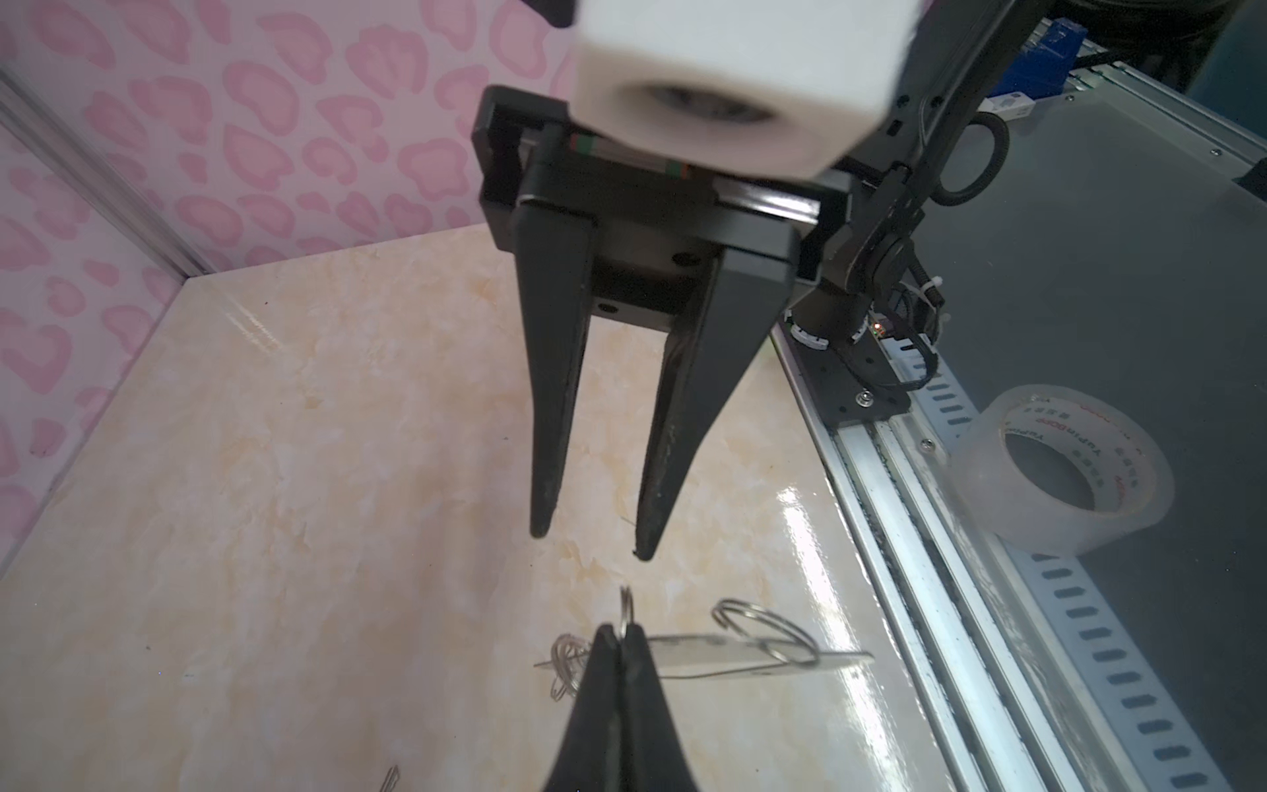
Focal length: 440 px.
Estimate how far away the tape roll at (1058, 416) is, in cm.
28.5
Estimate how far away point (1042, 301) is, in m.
0.41
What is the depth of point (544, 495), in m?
0.12
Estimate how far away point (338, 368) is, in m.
0.47
